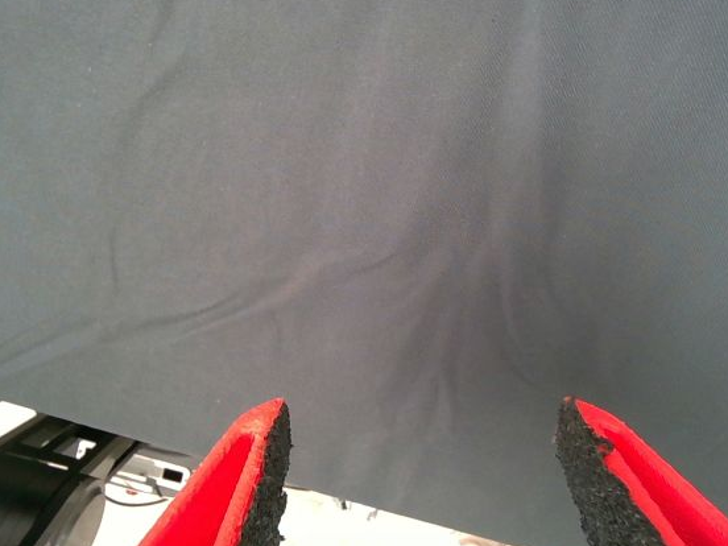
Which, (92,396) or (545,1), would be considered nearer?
(545,1)

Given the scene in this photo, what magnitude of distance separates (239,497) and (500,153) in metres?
0.176

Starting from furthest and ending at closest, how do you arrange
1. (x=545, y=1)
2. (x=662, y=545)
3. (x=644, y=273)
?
1. (x=644, y=273)
2. (x=545, y=1)
3. (x=662, y=545)

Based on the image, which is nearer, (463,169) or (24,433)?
(463,169)

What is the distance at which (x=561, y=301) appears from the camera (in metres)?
0.228

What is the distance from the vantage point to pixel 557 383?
24.2 centimetres

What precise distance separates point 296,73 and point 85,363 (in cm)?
17.1

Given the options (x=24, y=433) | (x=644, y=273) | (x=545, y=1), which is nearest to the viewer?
(x=545, y=1)

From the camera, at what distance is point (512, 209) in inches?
8.49

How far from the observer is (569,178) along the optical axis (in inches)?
8.28

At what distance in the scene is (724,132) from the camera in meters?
0.202

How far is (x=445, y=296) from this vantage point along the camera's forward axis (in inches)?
9.07

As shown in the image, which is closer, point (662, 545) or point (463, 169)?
point (662, 545)

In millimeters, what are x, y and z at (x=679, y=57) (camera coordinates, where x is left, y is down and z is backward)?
(-122, -83, -194)

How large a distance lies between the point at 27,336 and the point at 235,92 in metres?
0.156

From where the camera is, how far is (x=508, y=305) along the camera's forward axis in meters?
0.230

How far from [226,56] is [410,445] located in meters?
0.198

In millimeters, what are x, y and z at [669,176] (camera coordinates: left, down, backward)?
(-127, -40, -208)

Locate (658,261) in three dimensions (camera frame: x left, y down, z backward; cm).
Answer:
(-13.0, -0.5, -22.0)

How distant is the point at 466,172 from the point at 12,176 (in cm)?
19.2

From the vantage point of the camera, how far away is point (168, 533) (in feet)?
0.212

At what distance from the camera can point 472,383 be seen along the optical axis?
24.4 centimetres

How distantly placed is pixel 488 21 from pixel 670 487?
176 millimetres
